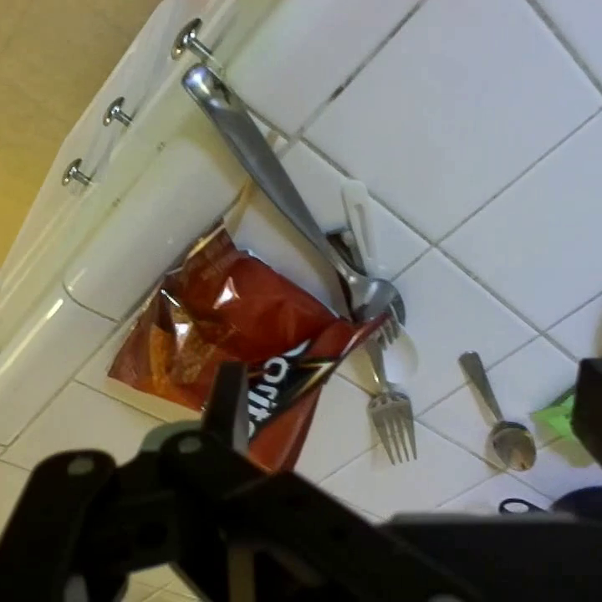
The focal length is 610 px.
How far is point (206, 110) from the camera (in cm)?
26.8
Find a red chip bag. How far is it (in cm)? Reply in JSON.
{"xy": [229, 314], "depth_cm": 32.2}
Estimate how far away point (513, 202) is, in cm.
33.0
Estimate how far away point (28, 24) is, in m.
1.09
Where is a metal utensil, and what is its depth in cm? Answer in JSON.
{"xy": [512, 440], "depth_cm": 46.0}
